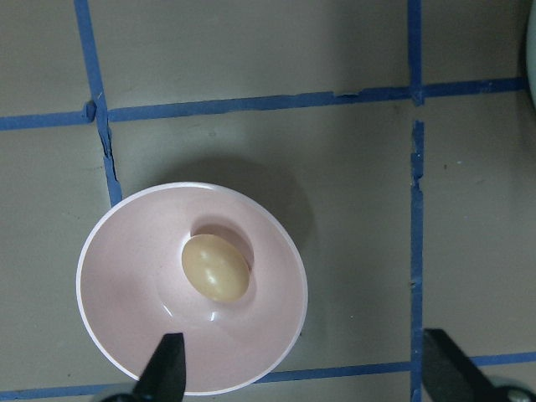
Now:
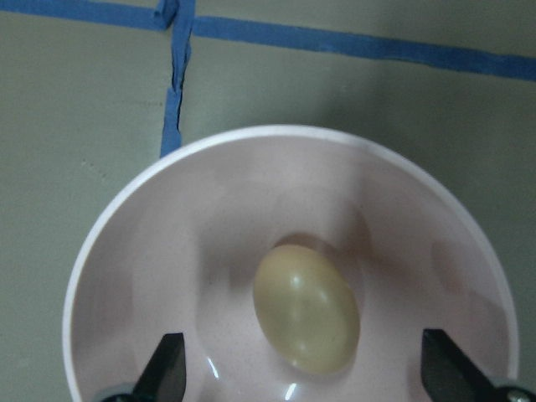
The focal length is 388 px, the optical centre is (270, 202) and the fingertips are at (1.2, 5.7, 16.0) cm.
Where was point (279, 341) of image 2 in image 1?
[203, 289]
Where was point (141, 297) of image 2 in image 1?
[119, 283]
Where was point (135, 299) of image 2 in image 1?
[116, 285]
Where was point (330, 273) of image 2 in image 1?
[223, 247]
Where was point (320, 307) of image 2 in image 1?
[222, 267]
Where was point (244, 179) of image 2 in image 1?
[162, 209]
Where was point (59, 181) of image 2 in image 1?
[51, 228]
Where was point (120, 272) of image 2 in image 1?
[103, 273]
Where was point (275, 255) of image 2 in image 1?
[189, 244]
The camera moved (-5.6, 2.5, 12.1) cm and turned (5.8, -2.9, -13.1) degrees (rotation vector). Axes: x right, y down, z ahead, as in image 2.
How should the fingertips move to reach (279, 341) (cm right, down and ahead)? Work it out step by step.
Same point in image 1: (203, 289)
Lens distortion: small
With the camera's turn undone = (203, 289) rotated by (-5.8, 2.9, 13.1) degrees = (199, 314)
Parallax in x = 199 − 279 = -80 px
Pixels from centre = 199 − 270 = -71 px
Depth = (focal length × move right − pixels from centre × move ahead) ÷ parallax = (388 × (-5.6) − (-71) × 12.1) ÷ (-80) = (-2172.8 − (-859.1)) ÷ (-80) = -1313.7 ÷ (-80) = 16.4 cm
Right of the camera = (x − centre x) × depth ÷ focal length = (279 − 270) × 16.4 ÷ 388 = 0.4 cm
Down from the camera = (y − centre y) × depth ÷ focal length = (341 − 202) × 16.4 ÷ 388 = 5.9 cm
Offset = (right, down, depth) − fingertips = (0.4, 5.9, 16.4) − (1.2, 5.7, 16.0) = (-0.8, 0.2, 0.4) cm
Between the fingers? yes
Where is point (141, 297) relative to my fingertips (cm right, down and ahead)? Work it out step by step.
Same point in image 1: (119, 283)
Lens distortion: small
With the camera's turn undone = (119, 283) rotated by (-5.8, 2.9, 13.1) degrees = (119, 288)
Parallax in x = 119 − 141 = -22 px
Pixels from centre = 119 − 270 = -151 px
Depth = (focal length × move right − pixels from centre × move ahead) ÷ parallax = (388 × (-5.6) − (-151) × 12.1) ÷ (-22) = (-2172.8 − (-1827.1)) ÷ (-22) = -345.7 ÷ (-22) = 15.7 cm
Right of the camera = (x − centre x) × depth ÷ focal length = (141 − 270) × 15.7 ÷ 388 = -5.2 cm
Down from the camera = (y − centre y) × depth ÷ focal length = (297 − 202) × 15.7 ÷ 388 = 3.8 cm
Offset = (right, down, depth) − fingertips = (-5.2, 3.8, 15.7) − (1.2, 5.7, 16.0) = (-6.4, -1.9, -0.3) cm
Between the fingers? no
